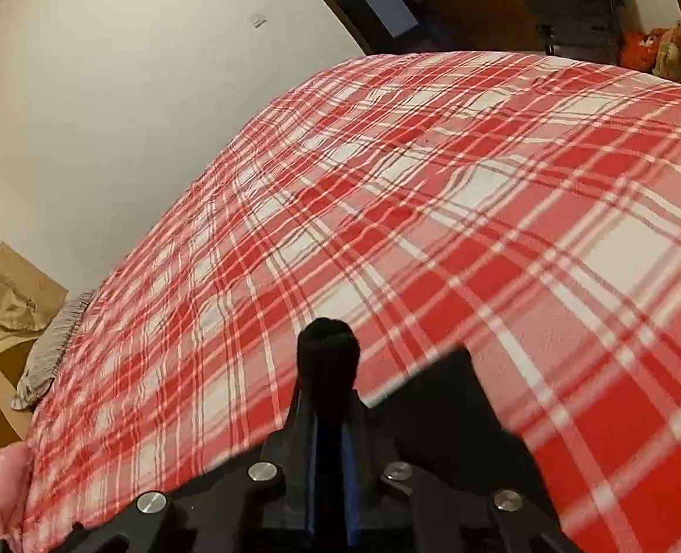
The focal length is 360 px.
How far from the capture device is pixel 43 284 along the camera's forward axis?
152.9 centimetres

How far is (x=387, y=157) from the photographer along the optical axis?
0.478 metres

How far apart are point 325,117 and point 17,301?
1.738 meters

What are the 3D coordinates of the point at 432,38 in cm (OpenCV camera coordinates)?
(93.1, -237.2, 292.7)

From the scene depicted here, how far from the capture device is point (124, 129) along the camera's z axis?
1.822 metres

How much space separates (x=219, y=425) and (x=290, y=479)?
0.282 metres

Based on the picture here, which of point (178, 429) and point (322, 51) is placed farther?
point (322, 51)

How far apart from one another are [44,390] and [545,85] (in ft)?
5.525

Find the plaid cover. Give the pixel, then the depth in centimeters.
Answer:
(466,231), 27.0 centimeters

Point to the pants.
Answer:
(442, 418)

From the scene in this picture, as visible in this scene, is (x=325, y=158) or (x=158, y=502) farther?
(x=325, y=158)

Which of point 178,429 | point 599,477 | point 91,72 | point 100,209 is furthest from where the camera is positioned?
point 100,209

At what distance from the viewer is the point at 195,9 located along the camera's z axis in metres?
1.646

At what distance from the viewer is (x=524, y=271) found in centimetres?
19.7

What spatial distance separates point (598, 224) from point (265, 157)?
823 mm

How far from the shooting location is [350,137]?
614mm

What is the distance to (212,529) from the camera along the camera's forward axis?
0.178 ft

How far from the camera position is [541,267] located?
0.189 meters

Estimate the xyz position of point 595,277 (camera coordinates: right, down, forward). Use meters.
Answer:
(0.134, -0.002, 0.155)
